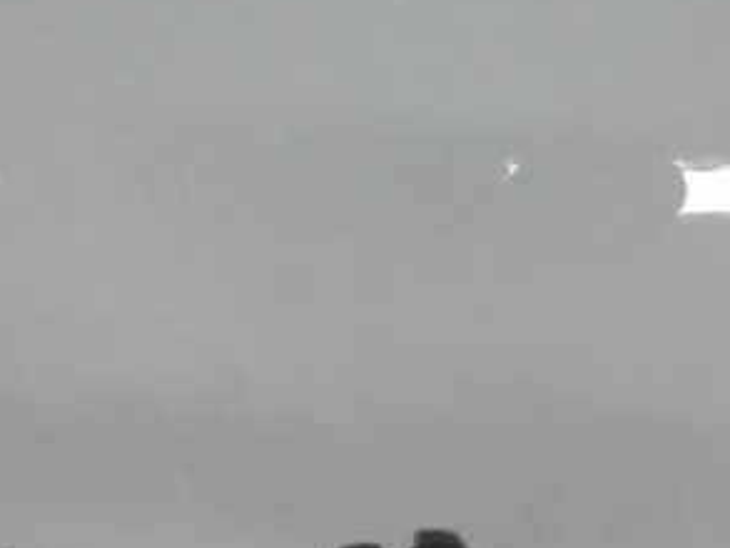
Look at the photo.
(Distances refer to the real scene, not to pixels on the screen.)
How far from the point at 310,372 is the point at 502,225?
Roughly 60 millimetres
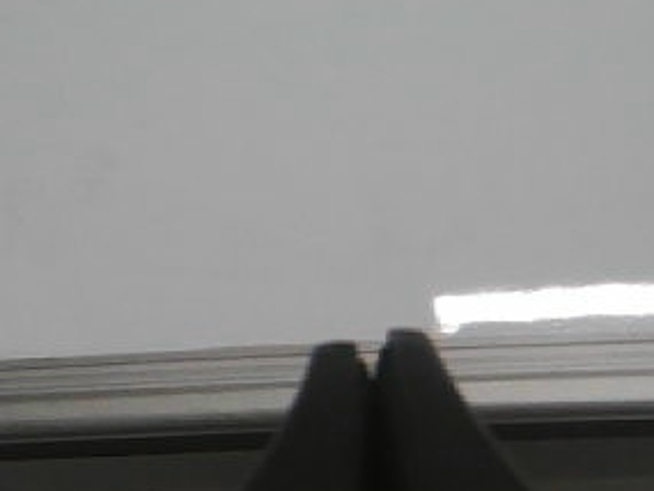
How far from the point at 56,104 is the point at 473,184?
Roughly 121 millimetres
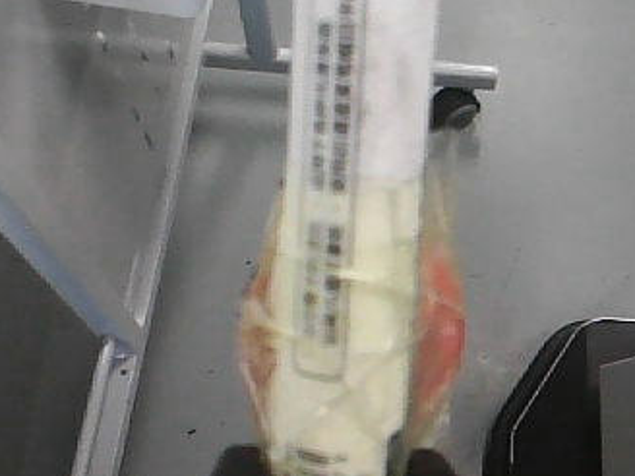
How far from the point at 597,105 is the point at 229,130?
Roughly 472 millimetres
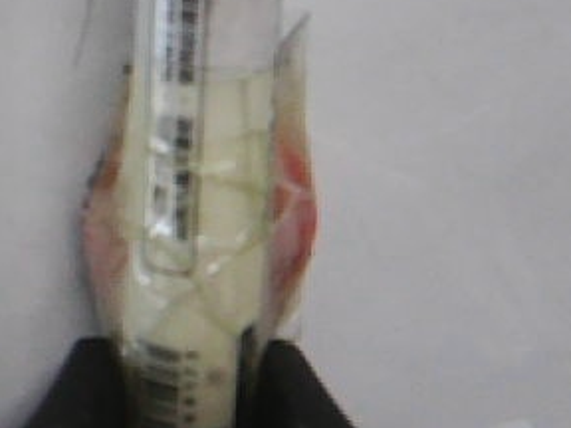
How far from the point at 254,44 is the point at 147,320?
Roughly 30 millimetres
